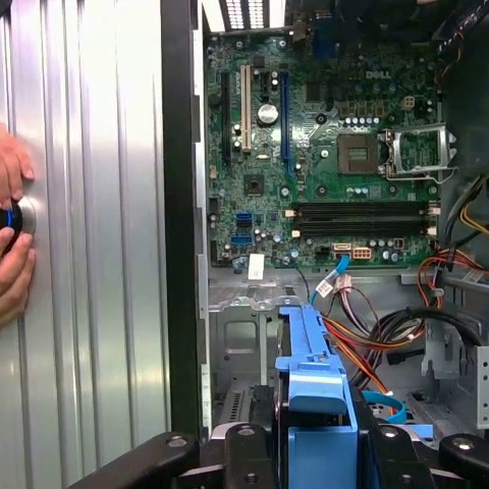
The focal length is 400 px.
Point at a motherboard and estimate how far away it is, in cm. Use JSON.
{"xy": [303, 121], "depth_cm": 42.5}
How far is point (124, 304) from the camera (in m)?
0.445
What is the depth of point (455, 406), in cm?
40.2
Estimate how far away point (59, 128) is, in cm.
43.6
